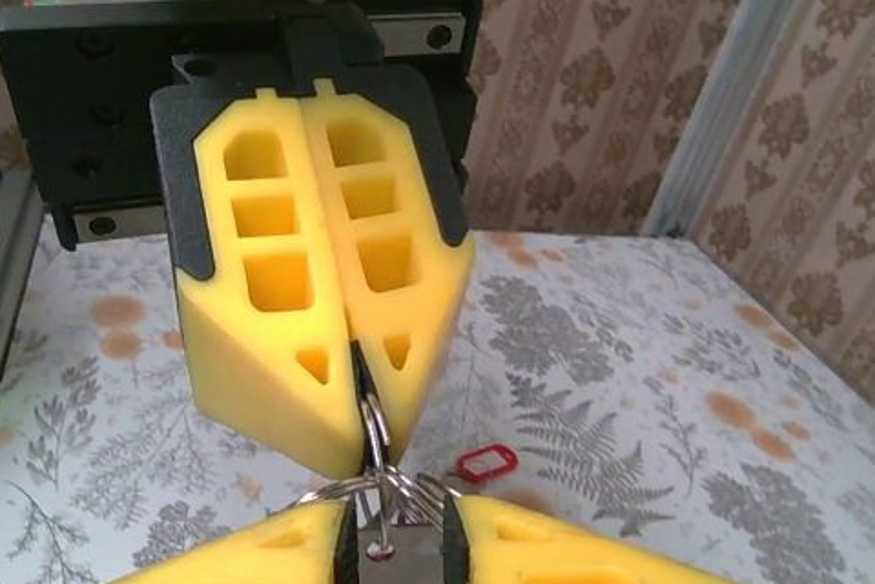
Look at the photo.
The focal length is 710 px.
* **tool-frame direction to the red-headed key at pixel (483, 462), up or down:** down
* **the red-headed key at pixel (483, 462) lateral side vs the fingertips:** right
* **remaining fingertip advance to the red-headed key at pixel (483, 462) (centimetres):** 30.5
